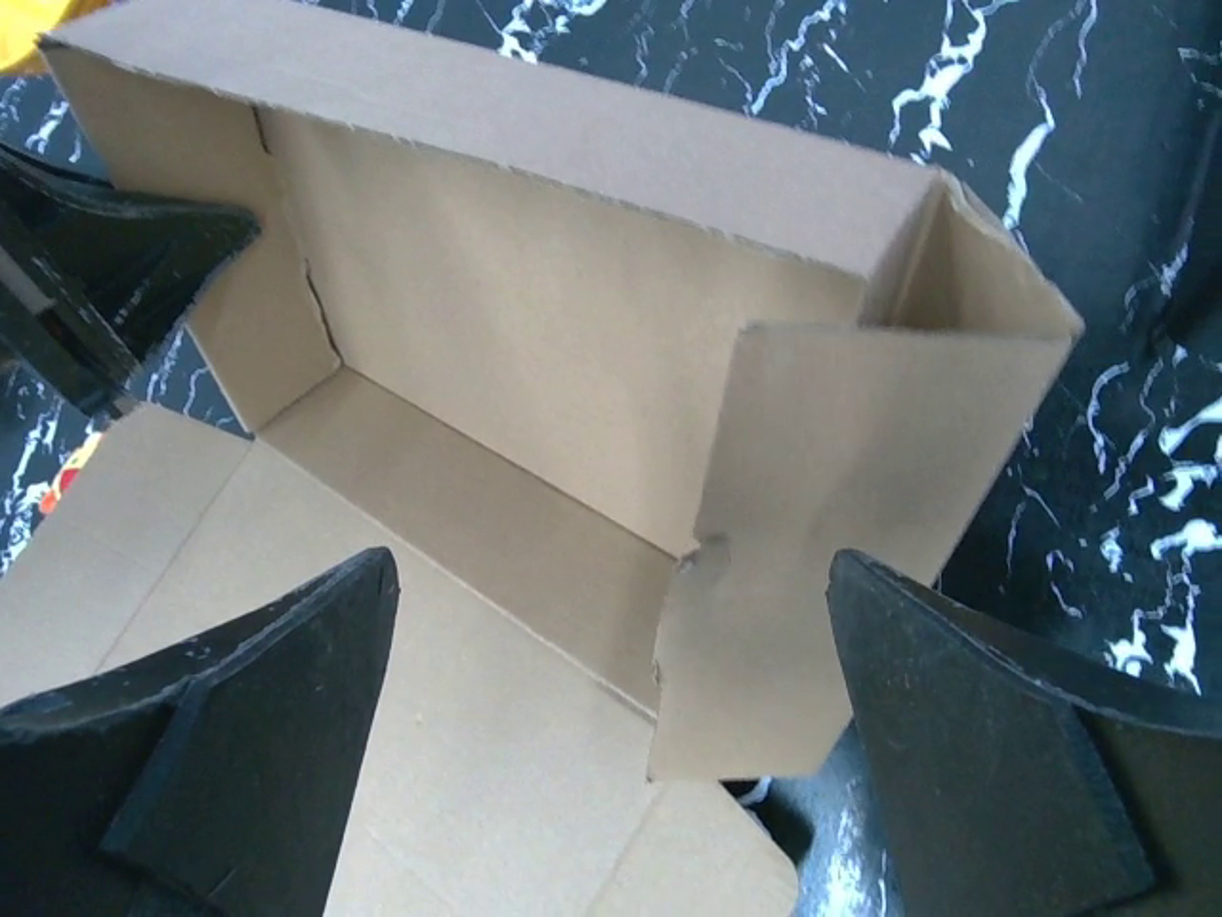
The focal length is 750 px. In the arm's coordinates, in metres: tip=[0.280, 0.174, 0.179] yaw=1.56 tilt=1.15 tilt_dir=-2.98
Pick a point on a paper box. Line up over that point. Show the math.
Paper box: pixel (558, 333)
Where the gripper would land: (672, 582)
Gap right in the picture ≈ -0.055 m
Gap up in the picture ≈ 0.095 m
Picture right, in the arm's axes = (cos(yaw), sin(yaw)) = (cos(1.56), sin(1.56)) = (0.011, 1.000)
Picture up, in the arm's axes = (-sin(yaw), cos(yaw)) = (-1.000, 0.011)
Move = gap right × picture right + gap up × picture up = -0.055 × (0.011, 1.000) + 0.095 × (-1.000, 0.011) = (-0.096, -0.054) m
Goal = tip + move = (0.280, 0.174) + (-0.096, -0.054) = (0.184, 0.120) m
Length of the move = √((-0.096)² + (-0.054)²) = 0.110 m
Already lined up (within 0.02 m)? 0.110 ≥ 0.02, so no
